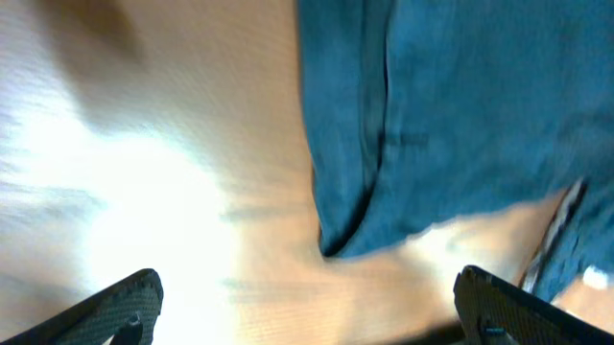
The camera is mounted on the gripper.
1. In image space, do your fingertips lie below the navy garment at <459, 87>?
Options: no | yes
yes
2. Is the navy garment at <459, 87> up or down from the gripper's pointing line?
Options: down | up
up
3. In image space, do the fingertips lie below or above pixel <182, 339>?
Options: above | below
above
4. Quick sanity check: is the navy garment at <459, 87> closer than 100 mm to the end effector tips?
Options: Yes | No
No
